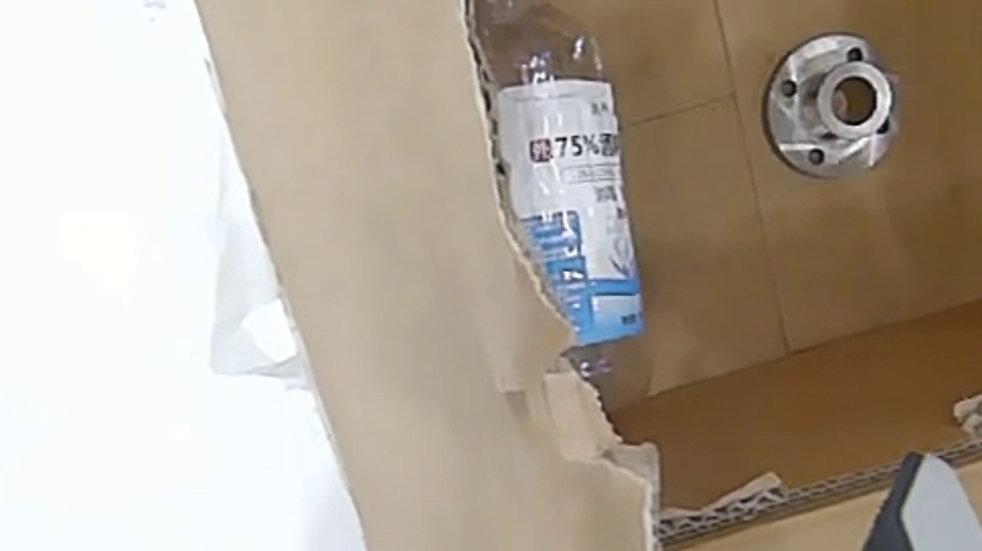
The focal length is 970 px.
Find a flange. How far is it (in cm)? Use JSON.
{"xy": [837, 108], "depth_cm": 38.9}
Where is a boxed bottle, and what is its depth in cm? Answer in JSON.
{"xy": [563, 150], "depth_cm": 33.3}
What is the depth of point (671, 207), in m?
0.399
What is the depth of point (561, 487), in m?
0.162
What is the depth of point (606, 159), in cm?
34.1
